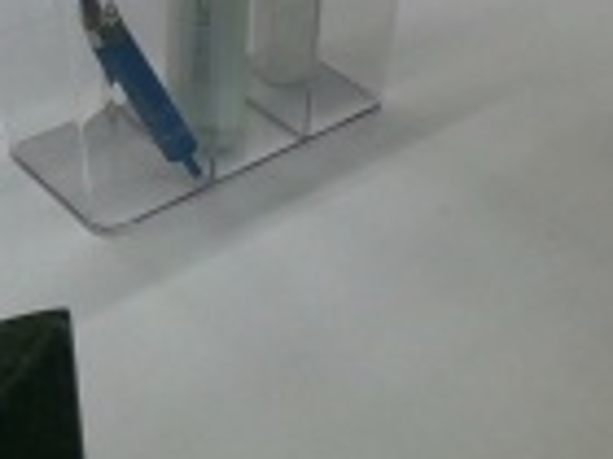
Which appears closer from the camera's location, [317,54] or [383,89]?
[317,54]

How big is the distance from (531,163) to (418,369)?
11.4 cm

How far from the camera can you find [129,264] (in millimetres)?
288

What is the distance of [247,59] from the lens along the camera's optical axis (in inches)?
11.65

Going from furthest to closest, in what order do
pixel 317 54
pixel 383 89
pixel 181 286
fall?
pixel 383 89 → pixel 317 54 → pixel 181 286

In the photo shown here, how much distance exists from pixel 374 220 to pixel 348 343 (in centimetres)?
5.7

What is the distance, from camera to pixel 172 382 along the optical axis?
0.835 feet

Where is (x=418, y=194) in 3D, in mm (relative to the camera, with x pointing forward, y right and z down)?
(324, 39, -12)

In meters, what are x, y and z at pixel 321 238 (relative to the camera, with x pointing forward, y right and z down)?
(0.303, 0.005, 0.003)

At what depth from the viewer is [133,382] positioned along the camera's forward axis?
0.832 ft

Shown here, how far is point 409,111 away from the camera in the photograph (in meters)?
0.363

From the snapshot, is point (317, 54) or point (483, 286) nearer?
point (483, 286)

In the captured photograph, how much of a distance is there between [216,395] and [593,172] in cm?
16.9

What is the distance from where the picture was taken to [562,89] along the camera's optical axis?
1.259 feet

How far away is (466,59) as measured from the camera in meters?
0.397

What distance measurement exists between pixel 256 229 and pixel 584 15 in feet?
0.711

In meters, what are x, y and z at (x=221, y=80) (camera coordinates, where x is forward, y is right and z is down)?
(0.294, -0.025, -0.045)

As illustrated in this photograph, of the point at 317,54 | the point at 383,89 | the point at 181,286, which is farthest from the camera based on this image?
the point at 383,89

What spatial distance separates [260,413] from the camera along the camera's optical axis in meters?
0.248

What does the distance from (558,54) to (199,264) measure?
20.1 cm

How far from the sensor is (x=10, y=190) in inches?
12.29

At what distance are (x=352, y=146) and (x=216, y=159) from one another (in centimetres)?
5.6
